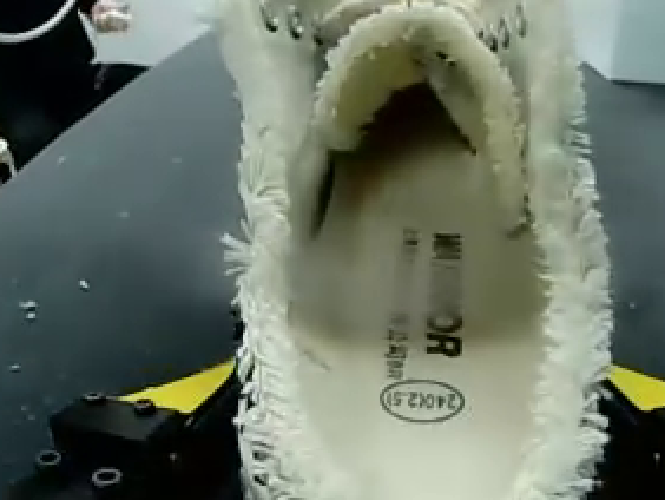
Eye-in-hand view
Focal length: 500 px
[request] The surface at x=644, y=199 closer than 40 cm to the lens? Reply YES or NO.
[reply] YES.
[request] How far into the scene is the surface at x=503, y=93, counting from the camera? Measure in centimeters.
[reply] 11.1 cm.
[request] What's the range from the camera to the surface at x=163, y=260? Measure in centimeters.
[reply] 18.4 cm.
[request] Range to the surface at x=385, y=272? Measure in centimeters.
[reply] 12.9 cm.
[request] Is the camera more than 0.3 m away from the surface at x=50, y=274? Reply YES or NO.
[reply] NO.
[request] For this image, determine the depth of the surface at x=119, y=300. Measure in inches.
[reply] 6.6 in.
